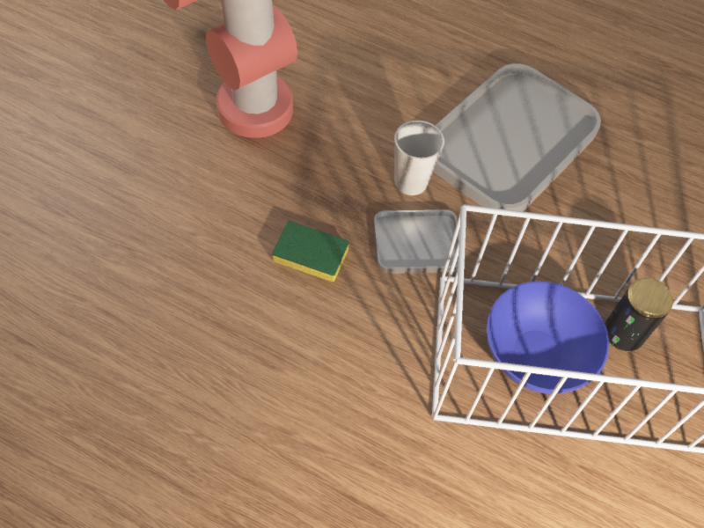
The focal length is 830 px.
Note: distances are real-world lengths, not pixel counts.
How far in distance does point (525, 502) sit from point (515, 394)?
0.169 meters

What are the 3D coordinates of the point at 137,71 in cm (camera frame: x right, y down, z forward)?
(-39.9, -35.8, 153.6)

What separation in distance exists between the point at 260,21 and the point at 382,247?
408mm

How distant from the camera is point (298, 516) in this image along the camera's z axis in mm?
1128

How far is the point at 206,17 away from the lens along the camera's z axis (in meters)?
1.621

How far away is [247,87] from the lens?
4.583 feet

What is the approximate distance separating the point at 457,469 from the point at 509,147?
1.991 feet

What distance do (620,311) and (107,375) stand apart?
768 mm

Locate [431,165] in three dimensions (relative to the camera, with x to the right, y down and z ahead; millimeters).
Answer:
(130, -162, 1348)

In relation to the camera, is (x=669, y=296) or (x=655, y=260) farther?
(x=655, y=260)

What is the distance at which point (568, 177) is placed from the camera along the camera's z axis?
146.3 centimetres

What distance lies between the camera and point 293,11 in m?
1.642

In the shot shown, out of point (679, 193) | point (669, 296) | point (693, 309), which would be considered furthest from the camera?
point (679, 193)

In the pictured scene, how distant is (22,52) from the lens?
1.545 meters

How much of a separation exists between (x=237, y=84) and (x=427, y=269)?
43.4cm

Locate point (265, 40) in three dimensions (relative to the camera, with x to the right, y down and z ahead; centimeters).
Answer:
(-13.9, -35.9, 132.3)

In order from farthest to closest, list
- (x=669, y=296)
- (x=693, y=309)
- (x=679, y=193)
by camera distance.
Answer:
(x=679, y=193), (x=693, y=309), (x=669, y=296)

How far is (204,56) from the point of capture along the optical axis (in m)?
1.565

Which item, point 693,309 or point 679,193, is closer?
point 693,309

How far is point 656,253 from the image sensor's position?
1388 mm

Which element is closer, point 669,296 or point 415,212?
point 669,296

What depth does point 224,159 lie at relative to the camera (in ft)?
4.725

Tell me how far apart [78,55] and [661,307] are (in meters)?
1.119
